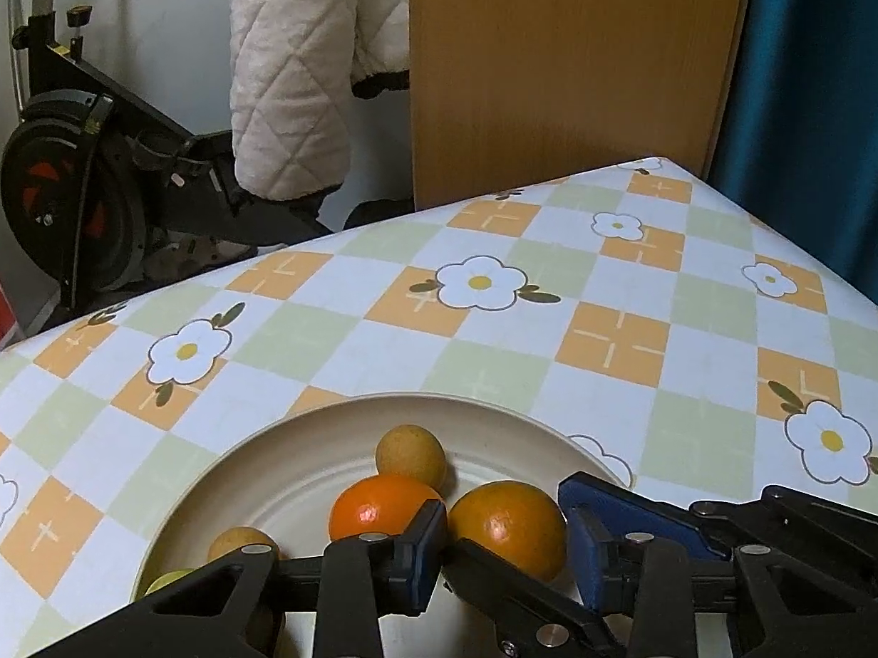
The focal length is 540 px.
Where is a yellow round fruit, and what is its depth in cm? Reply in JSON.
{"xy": [410, 456], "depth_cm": 19.5}
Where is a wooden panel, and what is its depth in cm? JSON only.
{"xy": [567, 50], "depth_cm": 41.5}
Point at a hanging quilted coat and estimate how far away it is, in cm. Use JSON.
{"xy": [296, 50], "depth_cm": 49.0}
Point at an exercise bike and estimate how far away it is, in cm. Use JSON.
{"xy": [90, 178], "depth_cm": 74.4}
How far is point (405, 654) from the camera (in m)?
0.167
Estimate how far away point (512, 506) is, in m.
0.152
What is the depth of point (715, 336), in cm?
29.1
